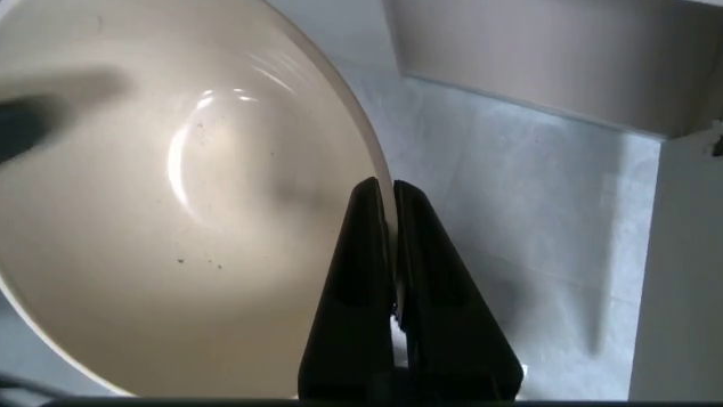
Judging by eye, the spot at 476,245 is 68 centimetres from the camera.
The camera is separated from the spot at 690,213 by 44 centimetres.
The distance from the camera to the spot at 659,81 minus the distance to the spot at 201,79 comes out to 36 centimetres.
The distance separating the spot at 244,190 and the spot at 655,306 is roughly 54 centimetres.
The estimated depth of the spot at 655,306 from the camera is 47 centimetres.
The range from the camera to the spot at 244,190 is 16 centimetres.
